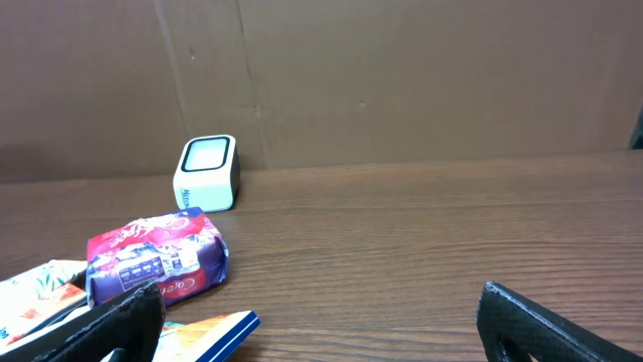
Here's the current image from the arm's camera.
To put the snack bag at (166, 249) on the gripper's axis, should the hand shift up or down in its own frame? down
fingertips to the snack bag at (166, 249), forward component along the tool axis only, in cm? about 19.2 cm
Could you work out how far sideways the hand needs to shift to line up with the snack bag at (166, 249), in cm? left: 15.3 cm
